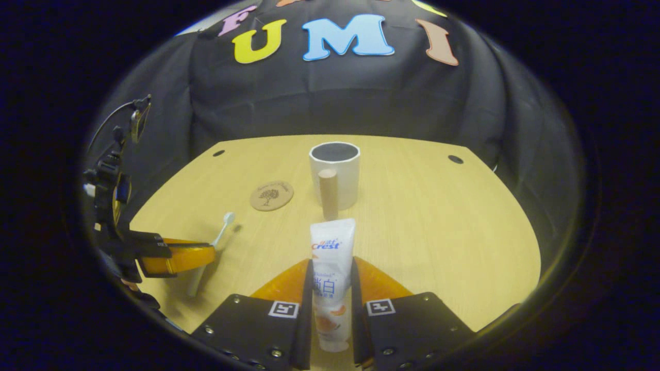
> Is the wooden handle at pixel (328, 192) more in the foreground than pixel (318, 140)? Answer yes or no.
Yes.
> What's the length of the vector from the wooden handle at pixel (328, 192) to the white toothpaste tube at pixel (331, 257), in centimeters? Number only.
8.7
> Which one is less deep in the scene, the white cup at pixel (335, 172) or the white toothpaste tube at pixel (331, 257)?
white toothpaste tube
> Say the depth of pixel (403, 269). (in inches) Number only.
6.5
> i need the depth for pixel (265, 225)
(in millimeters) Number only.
246
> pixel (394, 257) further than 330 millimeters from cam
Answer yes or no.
No.
